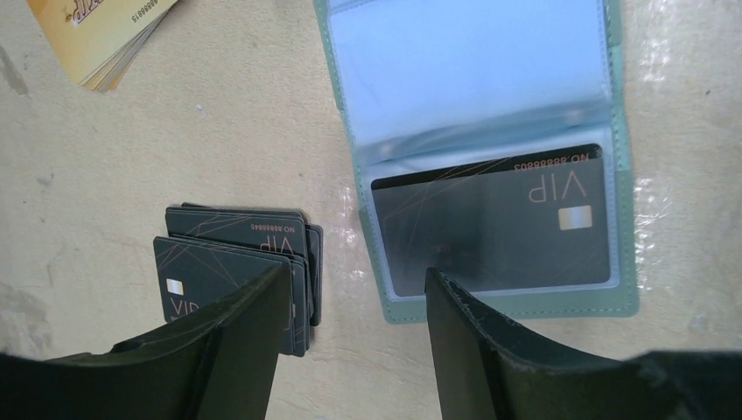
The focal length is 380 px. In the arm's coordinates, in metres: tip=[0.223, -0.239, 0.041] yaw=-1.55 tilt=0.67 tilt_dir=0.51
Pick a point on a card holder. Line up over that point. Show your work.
Card holder: pixel (478, 82)
Spot straight below the gripper: (375, 256)
Gap right in the picture ~ 0.039 m
Gap up in the picture ~ 0.072 m
Picture right, in the arm's axes = (cos(yaw), sin(yaw)) = (cos(-1.55), sin(-1.55)) = (0.021, -1.000)
Picture up, in the arm's axes = (-sin(yaw), cos(yaw)) = (1.000, 0.021)
Move = gap right * picture right + gap up * picture up = 0.039 * (0.021, -1.000) + 0.072 * (1.000, 0.021) = (0.073, -0.037) m
New position = tip + move = (0.223, -0.239) + (0.073, -0.037) = (0.296, -0.276) m
Length of the move = sqrt(0.073**2 + (-0.037)**2) = 0.082 m
Already lined up (within 0.02 m)? 0.082 >= 0.02, so no
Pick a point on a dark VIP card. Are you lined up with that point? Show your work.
Dark VIP card: pixel (498, 220)
Spot straight below the gripper: (375, 256)
Gap right in the picture ~ 0.050 m
Gap up in the picture ~ 0.021 m
Picture right, in the arm's axes = (cos(yaw), sin(yaw)) = (cos(-1.55), sin(-1.55)) = (0.021, -1.000)
Picture up, in the arm's axes = (-sin(yaw), cos(yaw)) = (1.000, 0.021)
Move = gap right * picture right + gap up * picture up = 0.050 * (0.021, -1.000) + 0.021 * (1.000, 0.021) = (0.022, -0.050) m
New position = tip + move = (0.223, -0.239) + (0.022, -0.050) = (0.245, -0.289) m
Length of the move = sqrt(0.022**2 + (-0.050)**2) = 0.055 m
Lined up (within 0.02 m)? 0.055 >= 0.02, so no
